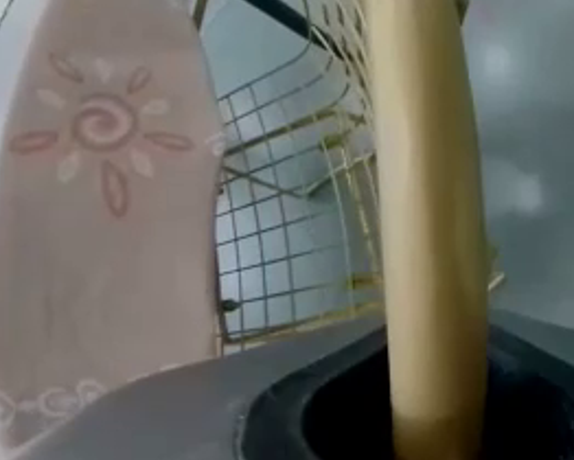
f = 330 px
So how far away from us is pixel (550, 53) in this picture? (Unit: cm) Return JSON. -> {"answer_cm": 57.5}
I'd like the distance from the camera to pixel (513, 207). (Unit: cm) Return JSON. -> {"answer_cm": 65.0}
Find the distance between pixel (513, 207) and pixel (509, 272). (Unit: cm) Return JSON. -> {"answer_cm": 15.9}
Compared with pixel (242, 97), is pixel (507, 224) closer to the camera? Return JSON. -> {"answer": true}
Pixel (515, 222): less than 30 centimetres from camera? Return JSON. -> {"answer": false}
